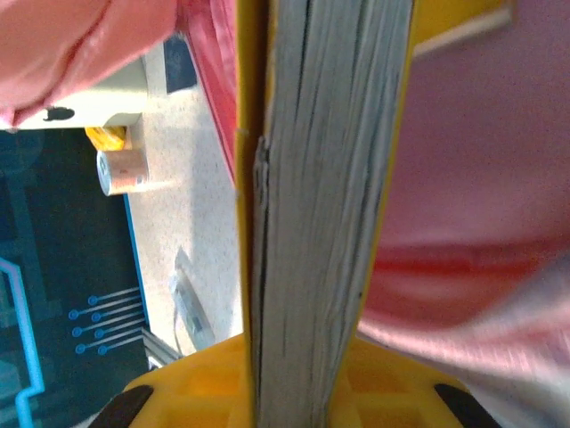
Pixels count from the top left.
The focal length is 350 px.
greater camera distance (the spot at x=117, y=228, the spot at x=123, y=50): spot at x=117, y=228
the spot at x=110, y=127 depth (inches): 24.7
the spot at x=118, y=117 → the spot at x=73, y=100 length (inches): 3.5
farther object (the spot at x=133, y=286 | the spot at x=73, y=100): spot at x=133, y=286
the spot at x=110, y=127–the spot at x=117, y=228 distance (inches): 9.6
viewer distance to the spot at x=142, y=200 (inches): 25.2
